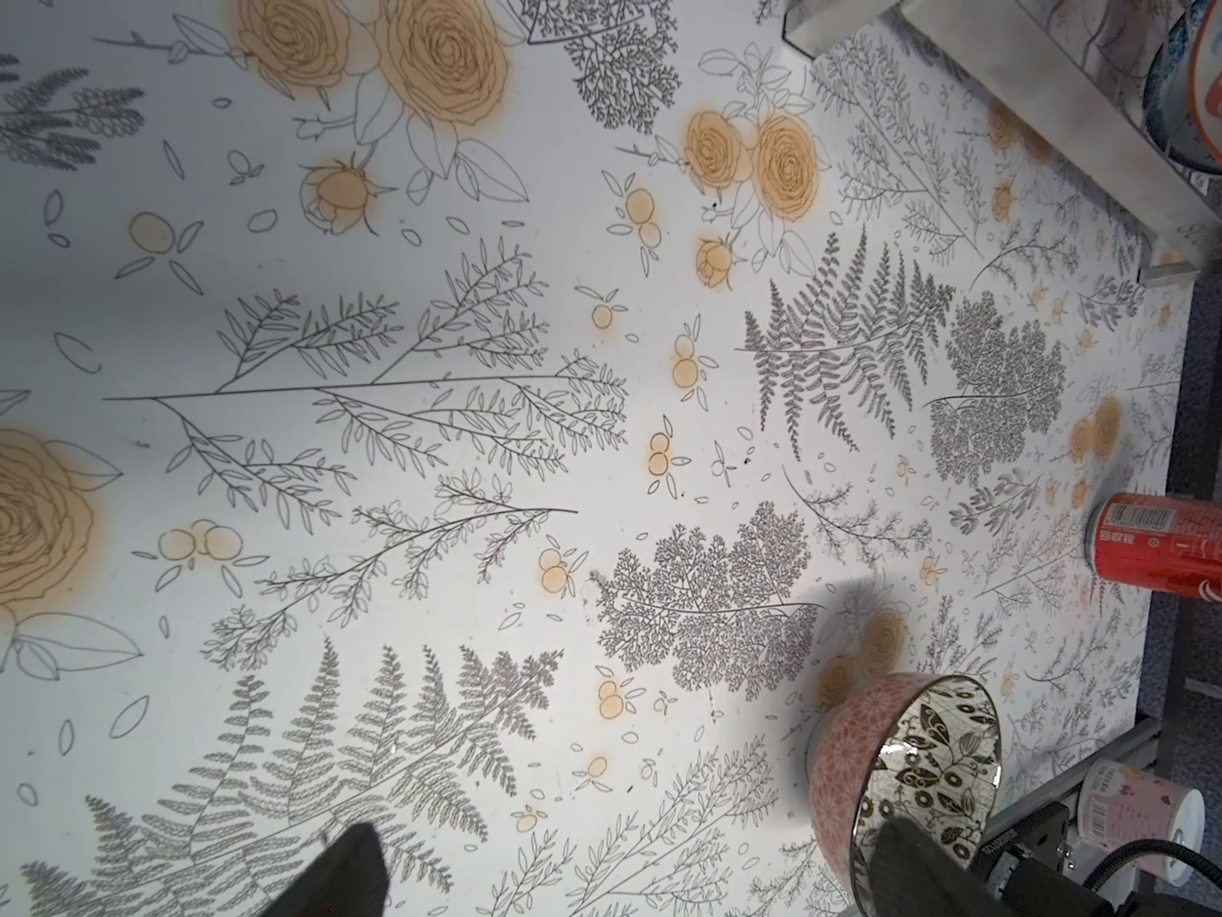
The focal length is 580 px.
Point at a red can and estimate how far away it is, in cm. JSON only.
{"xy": [1202, 561], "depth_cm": 39.1}
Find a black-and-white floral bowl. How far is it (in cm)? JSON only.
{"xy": [926, 772], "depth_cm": 32.6}
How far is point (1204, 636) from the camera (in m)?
0.57
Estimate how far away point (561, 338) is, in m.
0.21
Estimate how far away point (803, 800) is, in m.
0.32
